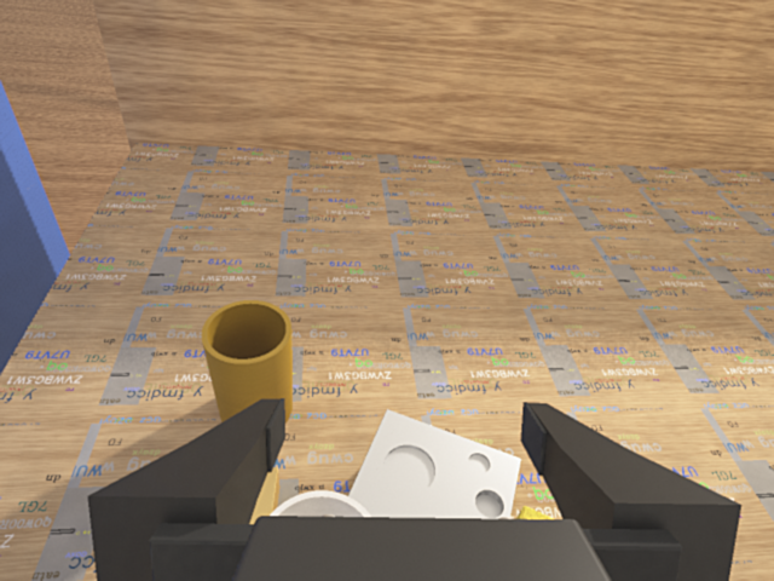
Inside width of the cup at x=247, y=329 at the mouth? 0.066 meters
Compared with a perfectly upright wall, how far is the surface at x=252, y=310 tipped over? 1 degree
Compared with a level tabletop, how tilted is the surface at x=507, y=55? 90 degrees
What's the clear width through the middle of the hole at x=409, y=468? 0.042 meters
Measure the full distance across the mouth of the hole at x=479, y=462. 0.018 meters
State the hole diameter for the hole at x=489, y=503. 0.023 meters
